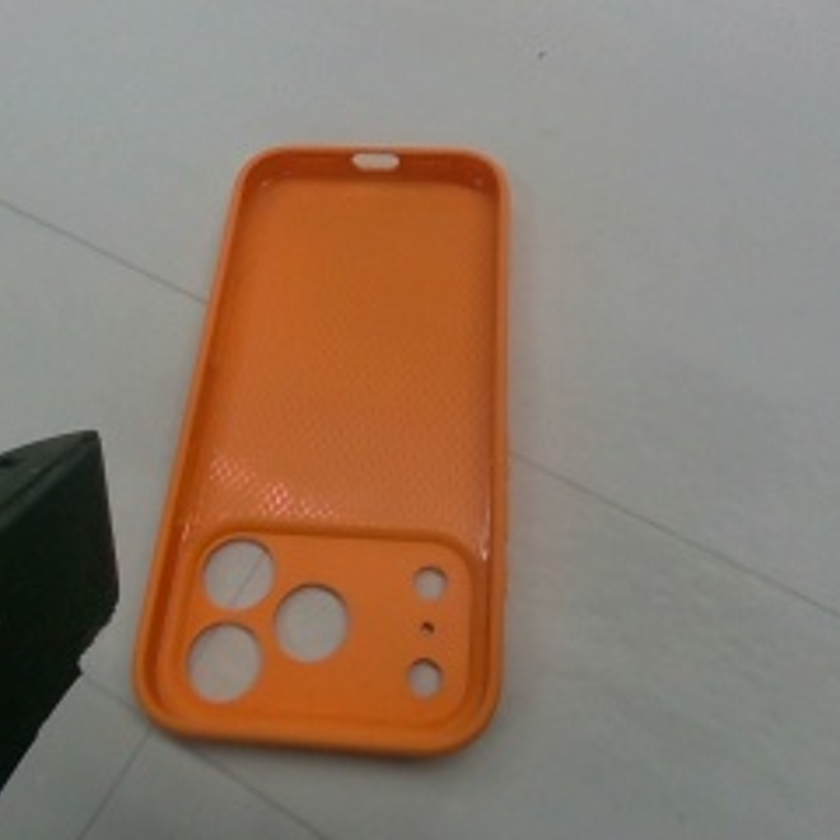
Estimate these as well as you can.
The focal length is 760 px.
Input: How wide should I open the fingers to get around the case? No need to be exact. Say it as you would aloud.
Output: eight centimetres
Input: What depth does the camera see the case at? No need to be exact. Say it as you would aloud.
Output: nineteen centimetres
